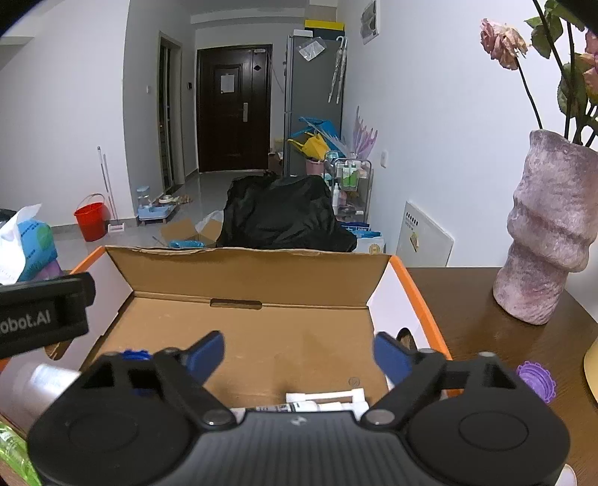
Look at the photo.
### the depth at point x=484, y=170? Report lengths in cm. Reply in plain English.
Along the camera's viewing axis, point x=484, y=170 is 67.3 centimetres out.

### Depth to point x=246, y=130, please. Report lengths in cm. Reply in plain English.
Seen from the camera, point x=246, y=130 lies at a depth of 389.8 centimetres.

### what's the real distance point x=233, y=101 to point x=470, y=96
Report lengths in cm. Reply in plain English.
The distance of point x=233, y=101 from point x=470, y=96 is about 392.2 centimetres.

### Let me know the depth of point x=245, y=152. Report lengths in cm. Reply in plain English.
Measured from the camera, point x=245, y=152 is 408.6 centimetres away.

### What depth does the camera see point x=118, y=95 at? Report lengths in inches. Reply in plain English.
Point x=118, y=95 has a depth from the camera of 64.6 inches.

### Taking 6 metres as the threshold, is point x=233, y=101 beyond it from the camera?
nope

